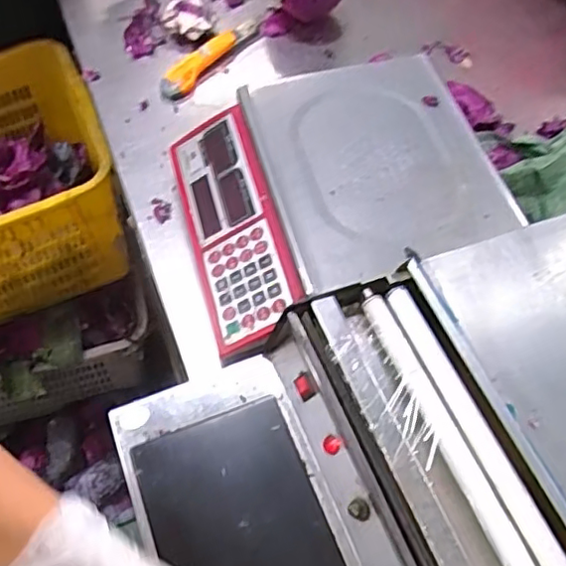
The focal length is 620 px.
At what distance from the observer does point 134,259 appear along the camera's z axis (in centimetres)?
124.6

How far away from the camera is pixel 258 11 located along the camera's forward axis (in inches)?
39.11

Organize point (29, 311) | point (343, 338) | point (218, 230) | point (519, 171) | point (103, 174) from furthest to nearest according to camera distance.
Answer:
1. point (29, 311)
2. point (103, 174)
3. point (519, 171)
4. point (218, 230)
5. point (343, 338)

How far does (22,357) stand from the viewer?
3.866 feet

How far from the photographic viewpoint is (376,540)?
414mm

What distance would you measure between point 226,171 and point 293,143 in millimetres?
80

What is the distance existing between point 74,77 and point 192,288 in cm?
79.6

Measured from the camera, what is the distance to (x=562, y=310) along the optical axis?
0.47 metres

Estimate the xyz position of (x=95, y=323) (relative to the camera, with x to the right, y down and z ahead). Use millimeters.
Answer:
(-392, 85, 1258)

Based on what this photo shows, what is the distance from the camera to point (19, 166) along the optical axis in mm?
1283

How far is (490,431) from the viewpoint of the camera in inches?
16.38

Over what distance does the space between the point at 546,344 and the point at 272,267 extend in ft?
0.81

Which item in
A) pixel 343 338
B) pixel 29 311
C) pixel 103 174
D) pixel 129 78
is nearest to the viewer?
pixel 343 338

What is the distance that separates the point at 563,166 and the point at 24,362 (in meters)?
0.97

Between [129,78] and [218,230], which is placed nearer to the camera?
[218,230]

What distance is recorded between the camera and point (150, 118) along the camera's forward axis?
2.753 ft

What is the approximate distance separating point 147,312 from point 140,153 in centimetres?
52.8

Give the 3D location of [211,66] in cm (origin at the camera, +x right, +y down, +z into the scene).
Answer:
(-10.5, -29.8, 90.3)

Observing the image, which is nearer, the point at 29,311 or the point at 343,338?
the point at 343,338

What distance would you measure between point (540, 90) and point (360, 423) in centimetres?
80.4

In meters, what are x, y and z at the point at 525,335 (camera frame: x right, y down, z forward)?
(0.169, 0.039, 0.459)

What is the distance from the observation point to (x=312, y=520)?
43.1cm

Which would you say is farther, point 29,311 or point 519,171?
point 29,311
